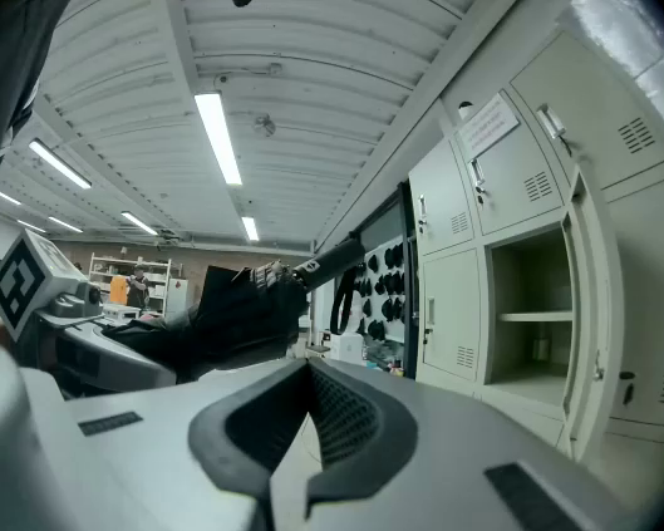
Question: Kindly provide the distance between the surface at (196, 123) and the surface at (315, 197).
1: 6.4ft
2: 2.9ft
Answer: 1

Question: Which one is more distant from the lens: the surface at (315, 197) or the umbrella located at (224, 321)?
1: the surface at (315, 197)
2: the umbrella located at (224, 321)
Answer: 1

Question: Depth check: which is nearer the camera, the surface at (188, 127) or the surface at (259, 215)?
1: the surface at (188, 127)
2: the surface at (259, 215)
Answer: 1

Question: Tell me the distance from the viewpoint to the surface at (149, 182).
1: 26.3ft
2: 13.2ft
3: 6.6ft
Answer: 3

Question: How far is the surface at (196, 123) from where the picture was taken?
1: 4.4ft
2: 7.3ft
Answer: 1

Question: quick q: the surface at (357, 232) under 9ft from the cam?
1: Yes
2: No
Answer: 2

